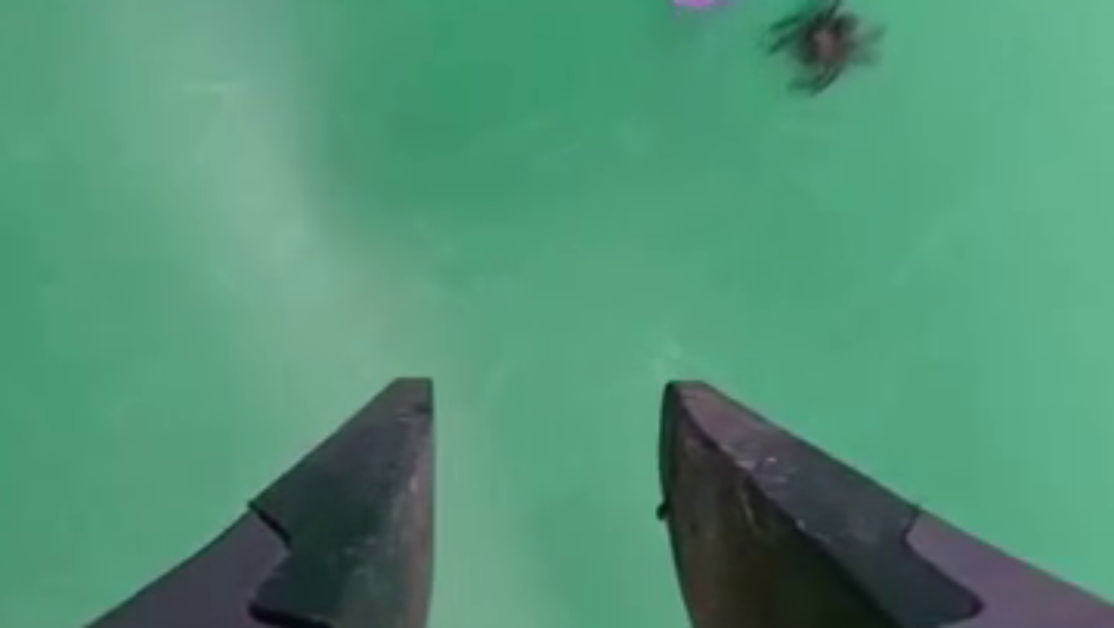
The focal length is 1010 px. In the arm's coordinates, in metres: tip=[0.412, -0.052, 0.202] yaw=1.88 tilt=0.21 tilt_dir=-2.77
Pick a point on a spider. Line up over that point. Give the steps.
Spider: pixel (830, 38)
Going straight down, the gripper lands at: (525, 237)
Offset right in the picture ≈ 0.093 m
Offset up in the picture ≈ 0.061 m
Picture right, in the arm's axes = (cos(yaw), sin(yaw)) = (cos(1.88), sin(1.88)) = (-0.304, 0.953)
Picture up, in the arm's axes = (-sin(yaw), cos(yaw)) = (-0.953, -0.304)
Move = offset right * picture right + offset up * picture up = 0.093 * (-0.304, 0.953) + 0.061 * (-0.953, -0.304) = (-0.086, 0.070) m
New position = tip + move = (0.412, -0.052) + (-0.086, 0.070) = (0.326, 0.018) m
Distance to move = sqrt((-0.086)^2 + 0.070^2) = 0.111 m
Lined up before moving (within 0.02 m)? 0.111 >= 0.02, so no
